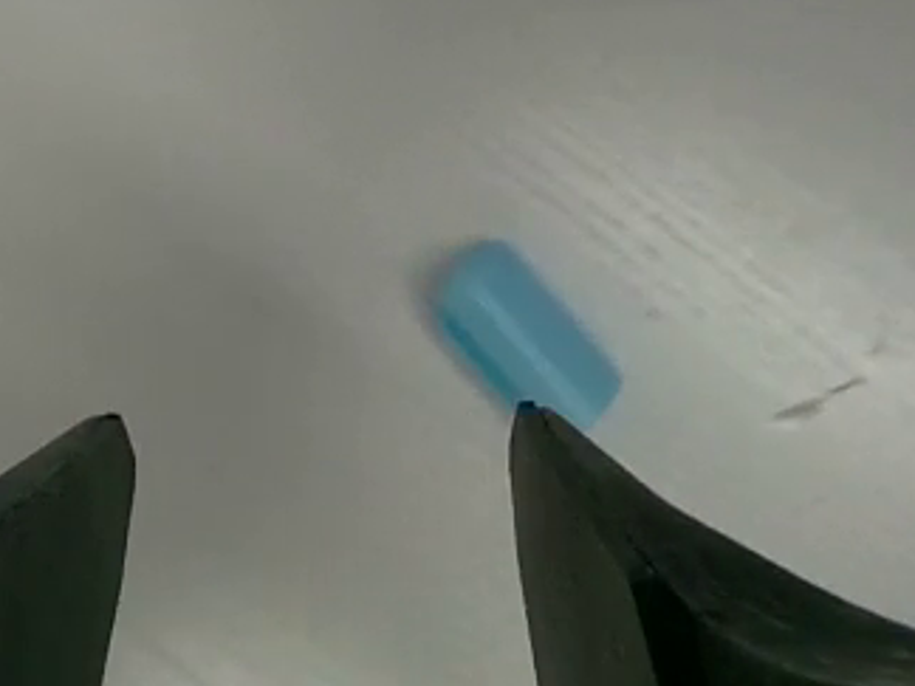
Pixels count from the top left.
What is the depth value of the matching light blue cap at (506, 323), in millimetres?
225 millimetres
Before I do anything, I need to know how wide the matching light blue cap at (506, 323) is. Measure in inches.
0.9 inches
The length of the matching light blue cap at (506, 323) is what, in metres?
0.043 metres
